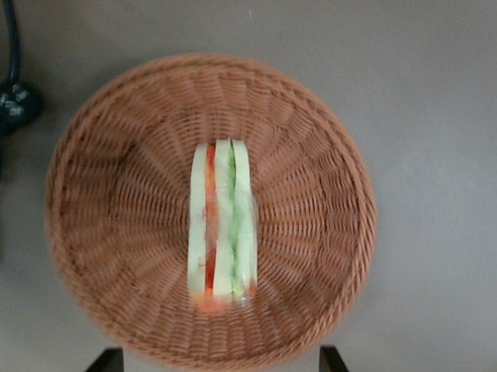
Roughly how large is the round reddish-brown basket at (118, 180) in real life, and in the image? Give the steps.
True size ≈ 29.3 cm
Edge pixels: (47, 212), (375, 212)
Size in pixels = 375 − 47 = 328 px
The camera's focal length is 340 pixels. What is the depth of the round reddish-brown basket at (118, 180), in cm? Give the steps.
Distance = focal length × true size / size in pixels = 340 × 29.3 / 328 = 30.4 cm
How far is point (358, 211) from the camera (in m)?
0.316
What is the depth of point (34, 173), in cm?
35.0
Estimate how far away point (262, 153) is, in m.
0.330
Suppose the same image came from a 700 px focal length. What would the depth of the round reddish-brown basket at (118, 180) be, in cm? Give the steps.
Distance = focal length × true size / size in pixels = 700 × 29.3 / 328 = 62.5 cm
